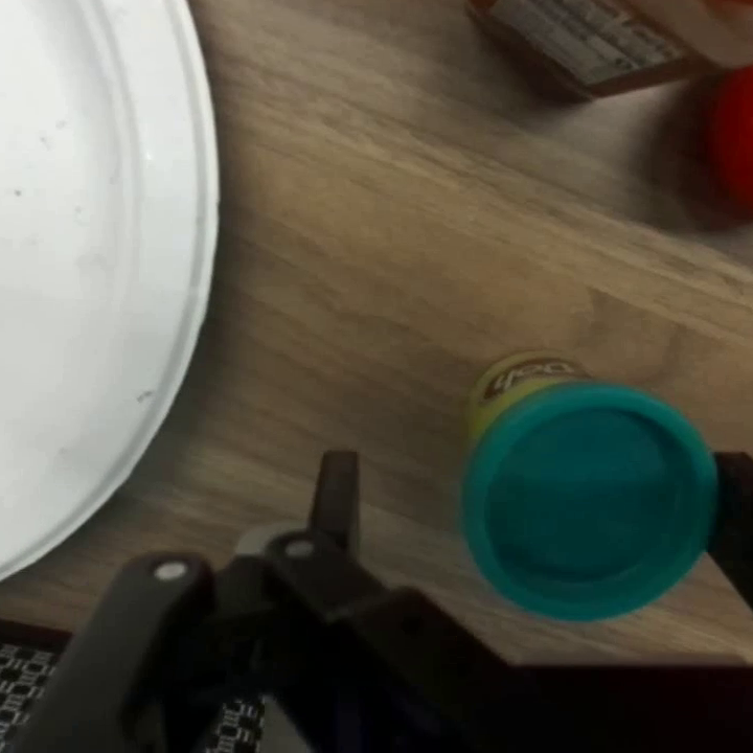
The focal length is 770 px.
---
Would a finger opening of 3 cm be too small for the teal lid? Yes.
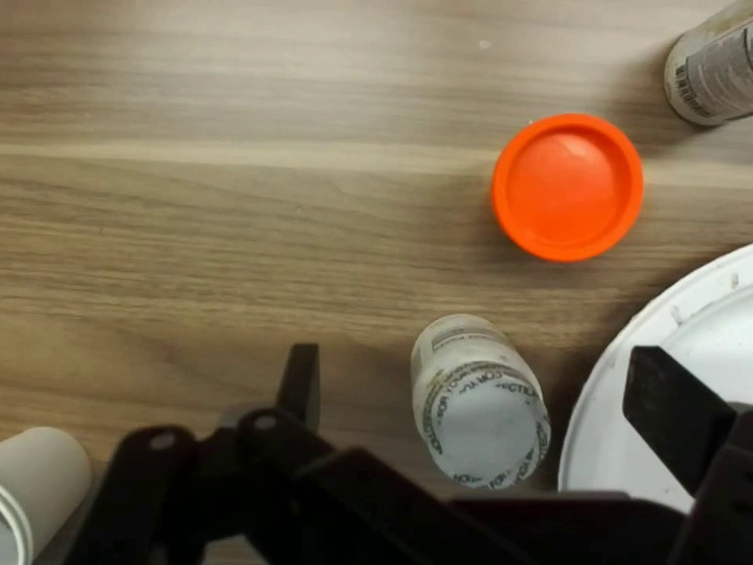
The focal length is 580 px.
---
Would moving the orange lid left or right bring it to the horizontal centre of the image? Left.
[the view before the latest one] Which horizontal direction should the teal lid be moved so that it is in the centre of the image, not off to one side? Left.
